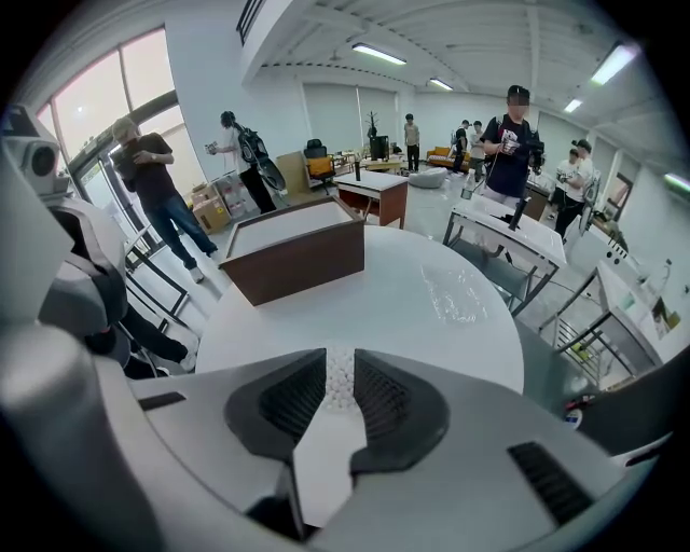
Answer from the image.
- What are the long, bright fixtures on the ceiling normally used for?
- They are normally used to light the room.
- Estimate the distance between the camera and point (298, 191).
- It's about 3.54 metres away.
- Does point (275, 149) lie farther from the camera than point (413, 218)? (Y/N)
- Y
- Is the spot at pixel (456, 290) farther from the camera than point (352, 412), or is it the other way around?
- Looks like the spot at pixel (456, 290).
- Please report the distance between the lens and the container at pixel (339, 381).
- I'd say 0.16 metres.
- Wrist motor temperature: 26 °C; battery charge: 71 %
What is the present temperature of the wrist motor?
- The wrist motor temperature is 26 °C.
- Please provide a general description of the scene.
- The photo shows a spacious, bright room with white walls, large windows on the left and several tables. A gripper is in the foreground above a round white table, on which a brown, box-like object with a pale interior is placed. Several people are standing around the room, some of them holding or wearing equipment.
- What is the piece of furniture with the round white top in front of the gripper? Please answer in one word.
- Table
